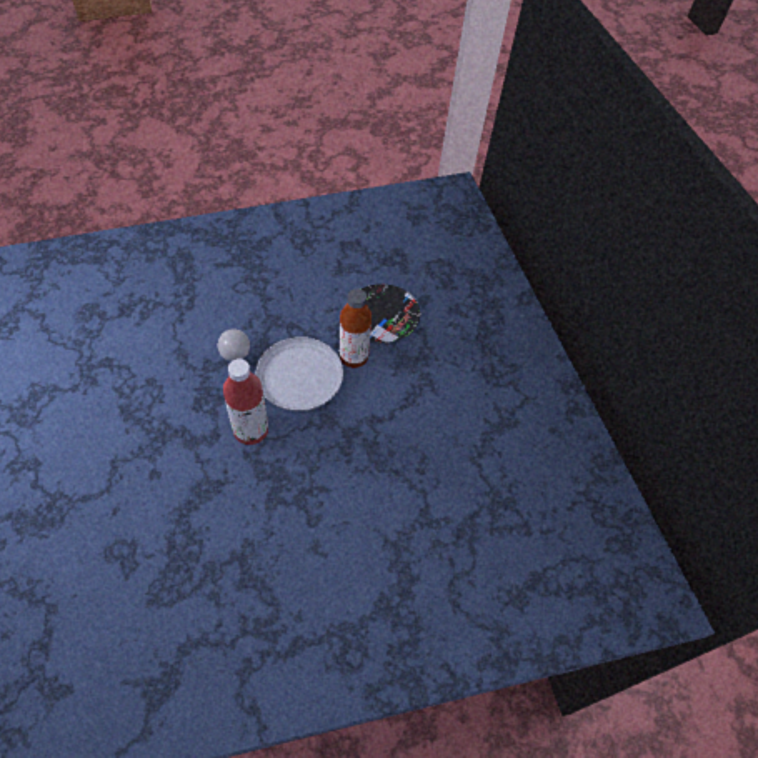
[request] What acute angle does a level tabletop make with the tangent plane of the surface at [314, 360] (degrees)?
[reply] 1
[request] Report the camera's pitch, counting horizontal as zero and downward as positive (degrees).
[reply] 57
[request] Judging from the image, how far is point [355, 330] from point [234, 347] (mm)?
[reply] 215
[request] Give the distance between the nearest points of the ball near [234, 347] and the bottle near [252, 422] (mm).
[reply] 98
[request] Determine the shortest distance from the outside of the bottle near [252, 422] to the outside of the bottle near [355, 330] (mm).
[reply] 173
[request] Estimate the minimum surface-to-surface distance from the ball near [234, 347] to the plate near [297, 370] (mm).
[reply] 24
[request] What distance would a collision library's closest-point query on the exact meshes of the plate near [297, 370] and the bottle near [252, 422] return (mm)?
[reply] 24
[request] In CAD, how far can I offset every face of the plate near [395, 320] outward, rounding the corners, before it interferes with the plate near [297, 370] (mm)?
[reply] 62
